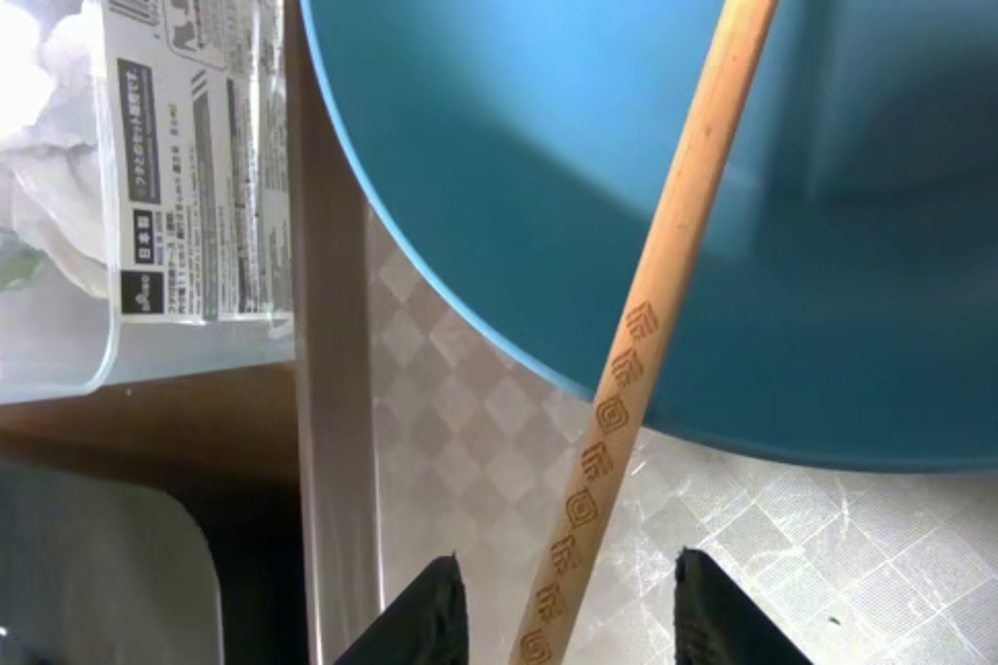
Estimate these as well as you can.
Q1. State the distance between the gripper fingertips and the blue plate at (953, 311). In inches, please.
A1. Estimated at 3.1 inches.

